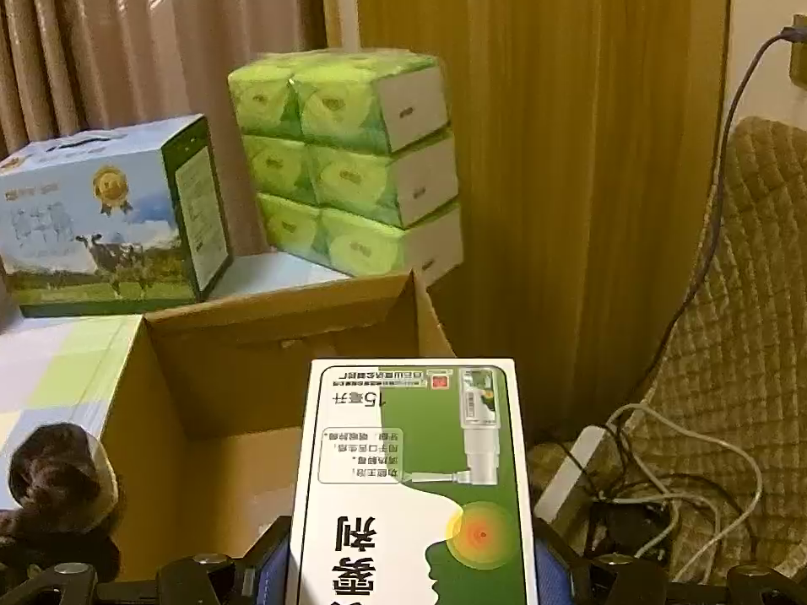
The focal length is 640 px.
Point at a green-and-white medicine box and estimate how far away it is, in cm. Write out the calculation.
Pixel: (417, 539)
Opposite edges: (292, 533), (532, 533)
Apparent size = 532 - 292 = 240 px
Physical size ≈ 4.8 cm
Depth = focal length · physical size / apparent size = 640 · 4.8 / 240 = 12.8 cm
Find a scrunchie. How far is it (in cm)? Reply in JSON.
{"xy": [62, 476], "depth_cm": 17.7}
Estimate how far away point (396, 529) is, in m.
0.12
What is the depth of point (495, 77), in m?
0.70
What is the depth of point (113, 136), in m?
0.63
